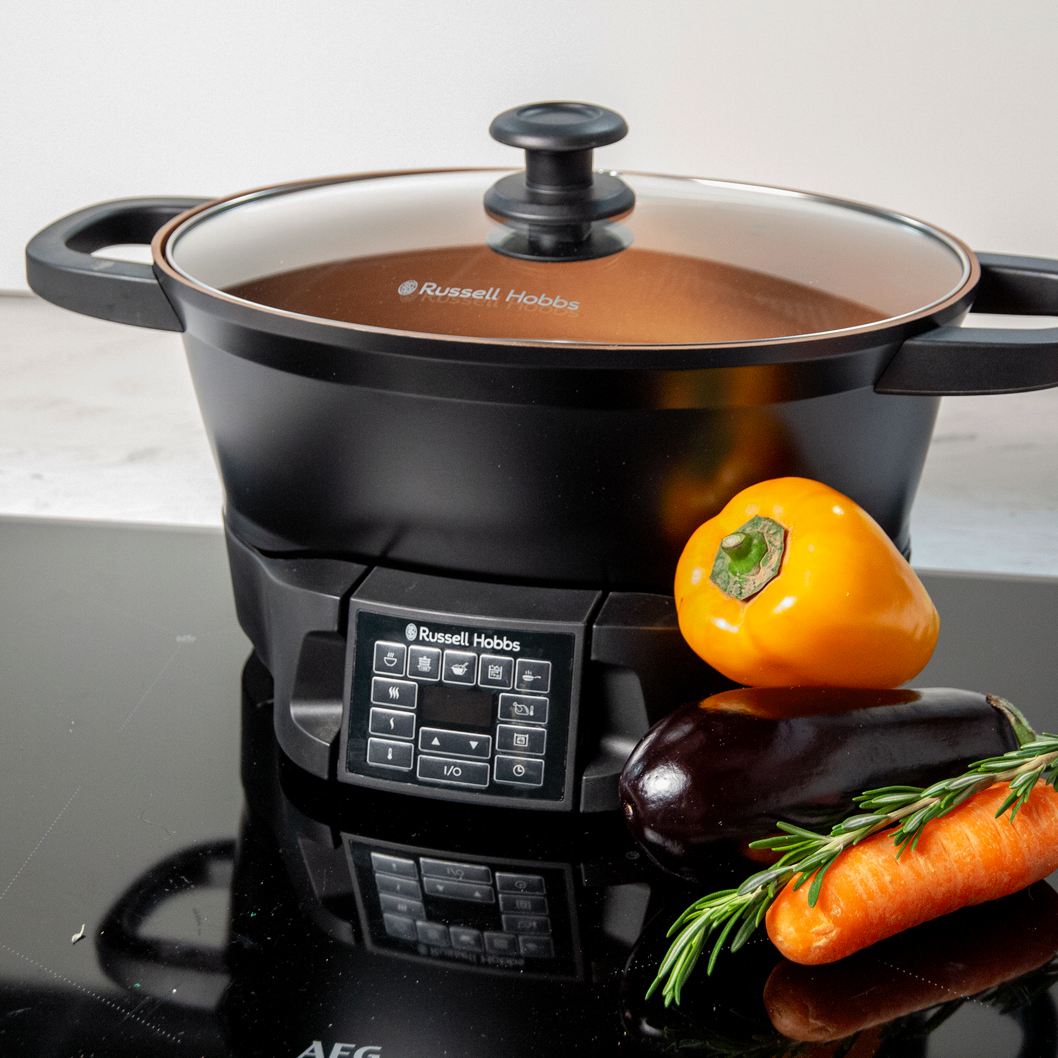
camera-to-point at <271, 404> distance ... 67.3 centimetres.
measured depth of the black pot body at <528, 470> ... 64.7 centimetres.
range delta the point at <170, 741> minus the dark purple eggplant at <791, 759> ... 14.2 centimetres.
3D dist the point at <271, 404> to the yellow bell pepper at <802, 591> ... 20.7 centimetres.
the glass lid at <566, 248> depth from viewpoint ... 71.7 centimetres.
